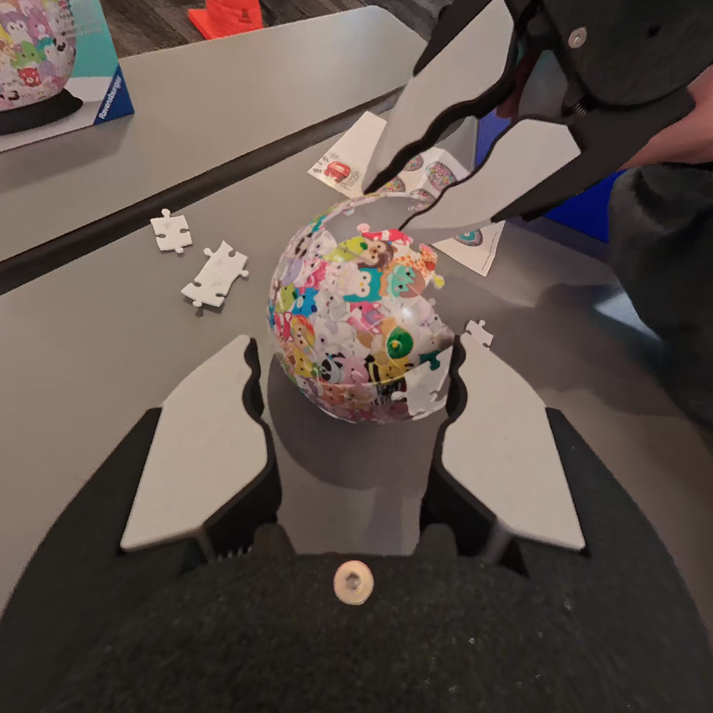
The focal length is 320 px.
Of the puzzle ball located at (348, 319) and the grey bench located at (99, 369), the lower depth value goes to the puzzle ball.
From the camera's viewpoint, the closer of the orange cone located at (230, 5) and the puzzle box located at (37, 49) is the puzzle box.
Of point (694, 523) and point (74, 231), the one in front from the camera's view is point (74, 231).
Measured from the camera, the closer of point (584, 399) and point (611, 601) is point (611, 601).
Between point (227, 338) and point (263, 47), the one that lies farther from the camera is point (263, 47).
